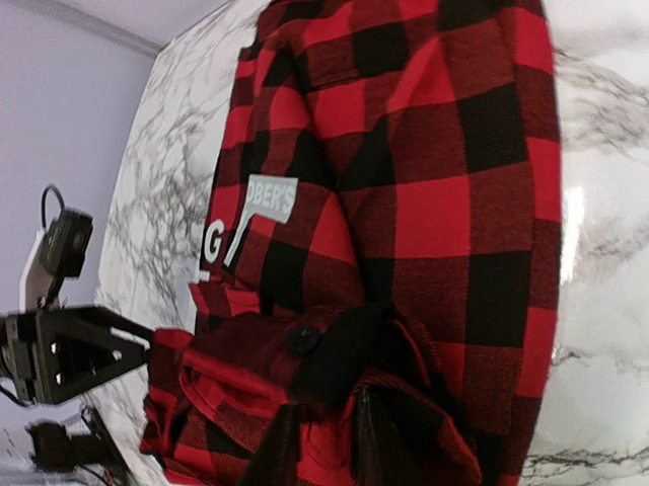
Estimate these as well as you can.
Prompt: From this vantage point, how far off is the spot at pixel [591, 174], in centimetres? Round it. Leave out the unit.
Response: 12

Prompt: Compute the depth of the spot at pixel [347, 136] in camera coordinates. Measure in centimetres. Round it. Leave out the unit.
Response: 21

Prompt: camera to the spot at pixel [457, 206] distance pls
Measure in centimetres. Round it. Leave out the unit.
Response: 15

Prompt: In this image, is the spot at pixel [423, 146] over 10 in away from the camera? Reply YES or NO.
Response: NO

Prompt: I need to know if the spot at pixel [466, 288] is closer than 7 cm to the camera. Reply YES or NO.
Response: NO

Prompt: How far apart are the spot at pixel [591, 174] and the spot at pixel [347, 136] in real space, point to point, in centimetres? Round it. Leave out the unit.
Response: 14

